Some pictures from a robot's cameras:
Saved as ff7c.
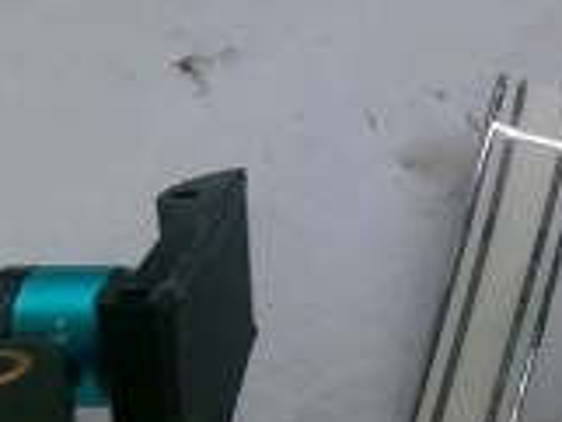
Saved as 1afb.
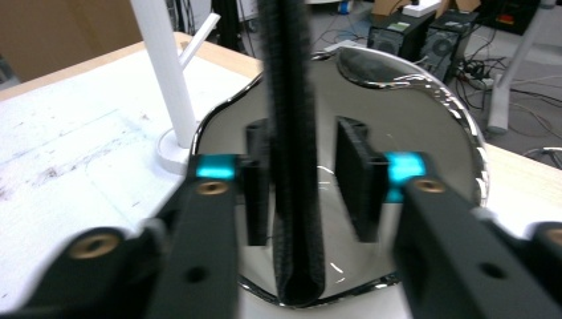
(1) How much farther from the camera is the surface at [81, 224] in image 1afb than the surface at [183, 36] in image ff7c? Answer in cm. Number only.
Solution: 4.8
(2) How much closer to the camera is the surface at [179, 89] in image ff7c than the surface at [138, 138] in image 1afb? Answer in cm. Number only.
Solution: 12.8
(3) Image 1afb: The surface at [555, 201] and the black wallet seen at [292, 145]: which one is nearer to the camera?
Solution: black wallet seen at [292, 145]
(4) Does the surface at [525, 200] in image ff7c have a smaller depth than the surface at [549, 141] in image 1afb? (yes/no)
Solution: Yes
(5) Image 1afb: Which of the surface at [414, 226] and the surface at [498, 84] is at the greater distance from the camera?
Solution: surface at [498, 84]
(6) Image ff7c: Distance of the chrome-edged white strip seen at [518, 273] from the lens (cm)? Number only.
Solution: 11.0
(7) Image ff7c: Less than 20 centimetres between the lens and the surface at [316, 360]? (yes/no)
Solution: Yes
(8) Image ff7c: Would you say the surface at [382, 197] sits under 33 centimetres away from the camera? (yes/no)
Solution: Yes
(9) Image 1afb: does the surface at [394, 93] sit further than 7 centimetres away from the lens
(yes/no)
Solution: Yes
